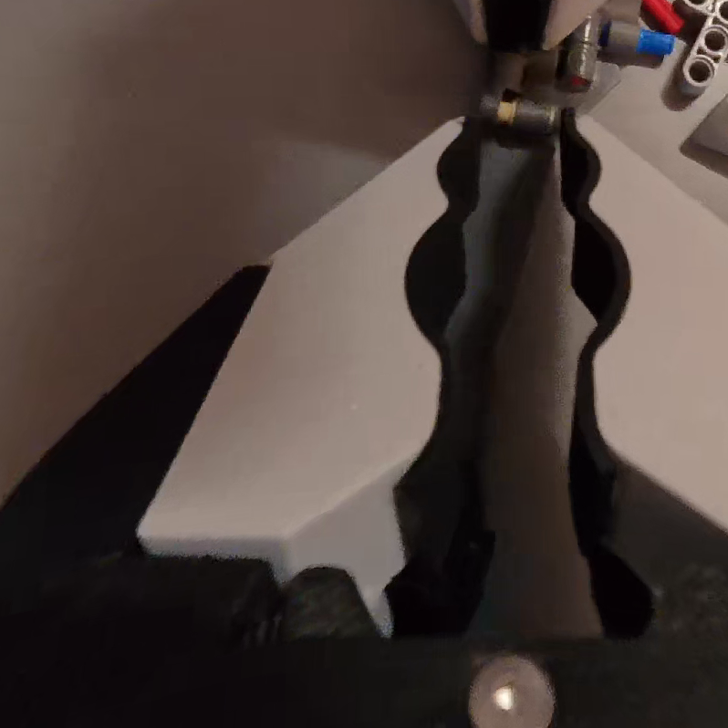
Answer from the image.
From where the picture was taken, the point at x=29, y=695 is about 66 mm away.
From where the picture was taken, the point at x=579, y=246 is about 103 mm away.
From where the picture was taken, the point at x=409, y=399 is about 79 mm away.
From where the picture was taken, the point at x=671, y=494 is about 67 mm away.
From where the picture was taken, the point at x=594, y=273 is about 100 mm away.
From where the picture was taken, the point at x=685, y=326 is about 80 mm away.
